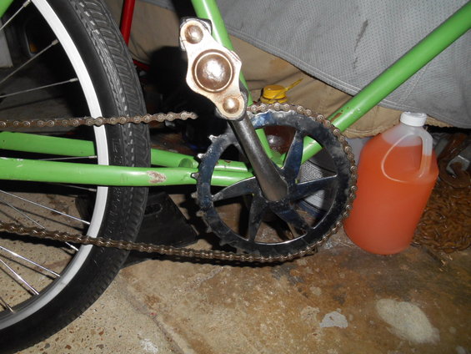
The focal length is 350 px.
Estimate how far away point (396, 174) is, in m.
0.65
